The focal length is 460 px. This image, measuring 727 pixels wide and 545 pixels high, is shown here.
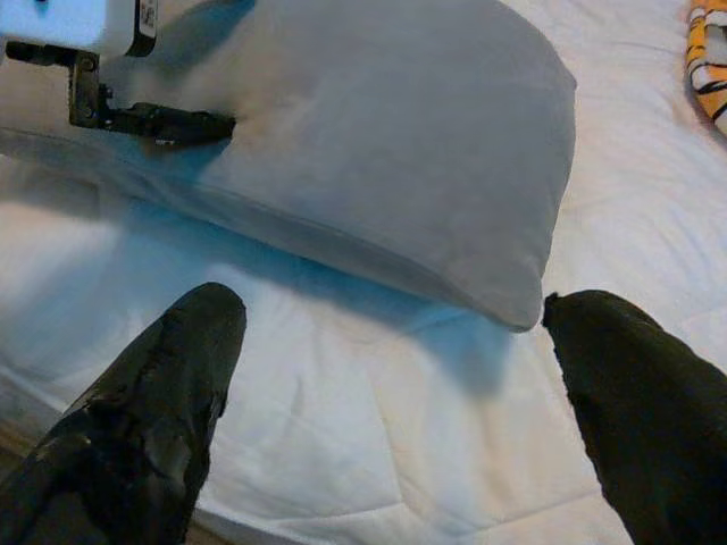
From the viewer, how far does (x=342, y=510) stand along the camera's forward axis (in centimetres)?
26.6

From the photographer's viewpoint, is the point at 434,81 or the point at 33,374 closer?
the point at 434,81

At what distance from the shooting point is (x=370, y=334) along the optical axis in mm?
290

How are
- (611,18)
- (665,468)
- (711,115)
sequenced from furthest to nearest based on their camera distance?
(611,18)
(711,115)
(665,468)

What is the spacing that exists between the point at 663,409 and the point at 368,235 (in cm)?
17.0

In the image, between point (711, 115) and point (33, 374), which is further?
point (711, 115)

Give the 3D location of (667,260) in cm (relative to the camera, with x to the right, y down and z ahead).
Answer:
(22.3, -0.8, 33.6)

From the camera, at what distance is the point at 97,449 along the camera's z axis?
5.5 cm

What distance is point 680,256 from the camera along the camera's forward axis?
0.338 meters

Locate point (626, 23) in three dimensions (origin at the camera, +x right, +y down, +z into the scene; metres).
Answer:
(0.331, -0.313, 0.576)

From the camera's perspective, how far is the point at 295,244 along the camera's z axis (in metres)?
0.258

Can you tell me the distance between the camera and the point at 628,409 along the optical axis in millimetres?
74

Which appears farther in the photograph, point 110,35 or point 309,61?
point 309,61

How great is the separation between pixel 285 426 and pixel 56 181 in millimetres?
248

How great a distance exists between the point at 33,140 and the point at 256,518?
0.260 metres

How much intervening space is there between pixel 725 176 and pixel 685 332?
18.6 cm

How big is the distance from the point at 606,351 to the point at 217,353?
0.231ft

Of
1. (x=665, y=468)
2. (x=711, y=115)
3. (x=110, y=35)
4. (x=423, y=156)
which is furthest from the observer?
(x=711, y=115)

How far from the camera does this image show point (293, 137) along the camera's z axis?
233 millimetres

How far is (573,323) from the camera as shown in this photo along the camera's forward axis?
3.64 inches

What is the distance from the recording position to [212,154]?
0.239 meters

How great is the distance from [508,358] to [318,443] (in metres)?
0.126

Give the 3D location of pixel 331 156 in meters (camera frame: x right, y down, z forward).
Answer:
(-0.017, -0.058, 0.230)
